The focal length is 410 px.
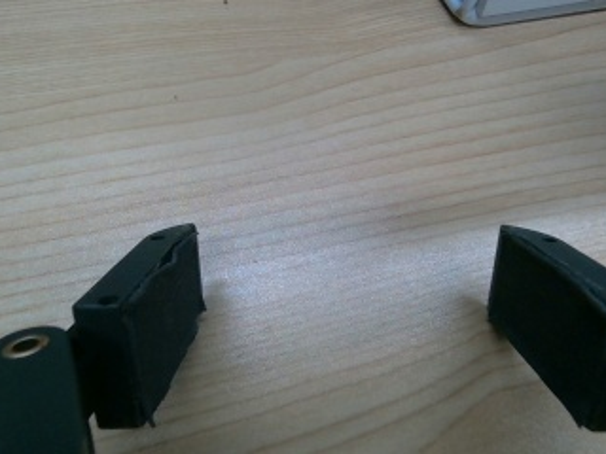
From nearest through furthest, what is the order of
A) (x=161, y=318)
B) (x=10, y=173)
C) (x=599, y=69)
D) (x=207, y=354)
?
(x=161, y=318) < (x=207, y=354) < (x=10, y=173) < (x=599, y=69)

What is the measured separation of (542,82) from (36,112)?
174mm

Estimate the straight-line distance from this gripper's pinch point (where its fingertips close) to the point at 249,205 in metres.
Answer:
0.030

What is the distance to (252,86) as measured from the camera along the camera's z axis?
143 mm

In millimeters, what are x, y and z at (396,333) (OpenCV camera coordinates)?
(23, 26, 101)

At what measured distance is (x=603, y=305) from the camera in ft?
0.205

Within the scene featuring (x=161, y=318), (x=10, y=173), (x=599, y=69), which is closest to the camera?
(x=161, y=318)

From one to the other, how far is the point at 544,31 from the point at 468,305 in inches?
4.77

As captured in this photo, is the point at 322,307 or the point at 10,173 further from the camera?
the point at 10,173

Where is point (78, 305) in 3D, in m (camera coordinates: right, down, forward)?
(-0.033, 0.012, 0.061)

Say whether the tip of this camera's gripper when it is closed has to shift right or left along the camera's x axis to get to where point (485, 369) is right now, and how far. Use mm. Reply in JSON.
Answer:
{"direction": "right", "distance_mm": 33}

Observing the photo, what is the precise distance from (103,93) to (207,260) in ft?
0.250

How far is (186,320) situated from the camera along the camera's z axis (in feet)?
0.268

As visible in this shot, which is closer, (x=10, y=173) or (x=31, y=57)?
(x=10, y=173)

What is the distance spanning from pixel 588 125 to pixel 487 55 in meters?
0.043

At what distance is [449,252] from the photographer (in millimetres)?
112

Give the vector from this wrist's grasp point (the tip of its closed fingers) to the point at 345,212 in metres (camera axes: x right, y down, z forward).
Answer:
(0.002, -0.012, 0.005)

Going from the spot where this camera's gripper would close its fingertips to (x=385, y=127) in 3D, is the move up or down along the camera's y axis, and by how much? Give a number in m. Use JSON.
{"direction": "up", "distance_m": 0.040}

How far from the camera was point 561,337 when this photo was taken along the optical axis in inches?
2.78

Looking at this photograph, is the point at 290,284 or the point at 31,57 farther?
the point at 31,57

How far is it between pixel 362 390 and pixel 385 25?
13.4 cm

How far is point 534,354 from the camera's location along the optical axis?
0.077 metres

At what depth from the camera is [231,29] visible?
0.519 feet

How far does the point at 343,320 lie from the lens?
103 mm

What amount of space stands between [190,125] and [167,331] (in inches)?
3.18

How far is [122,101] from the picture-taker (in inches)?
5.50

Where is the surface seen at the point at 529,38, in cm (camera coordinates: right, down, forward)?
(8.6, -7.2, 15.5)
